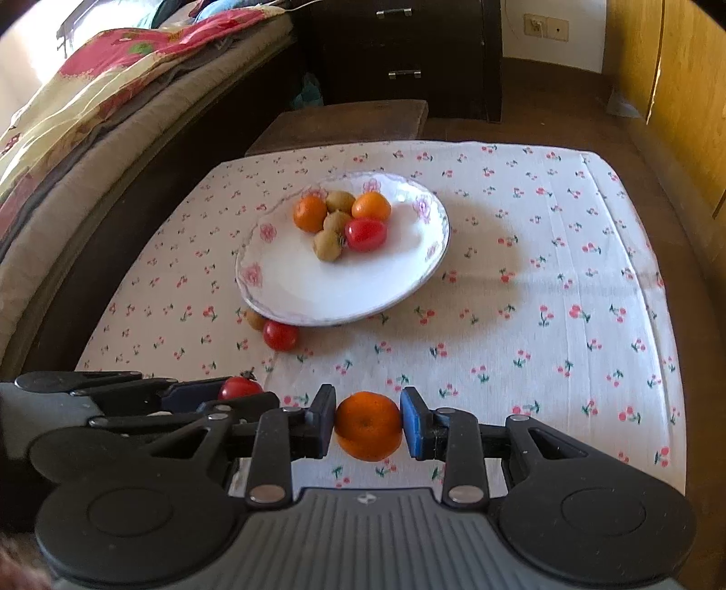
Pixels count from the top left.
**Question:** Find the distance between the spot at 301,323 and the camera.
**Answer:** roughly 8.9 inches

**Question:** So how far away from us is the spot at 547,379 in this picture?
**Answer:** roughly 8.1 inches

**Question:** Depth reading at the spot at 477,201?
**Answer:** roughly 12.5 inches

**Question:** Given 20 inches, is the spot at 323,381 nearer the camera than that? Write 1 for yes and 0 for no.
**Answer:** 1

**Question:** Looking at this photo, what's the depth of the spot at 331,245?
**Answer:** roughly 11.0 inches

**Question:** Say whether the spot at 202,213 sits closer to the lens than the spot at 288,441 does. Write 1 for yes and 0 for no.
**Answer:** 0

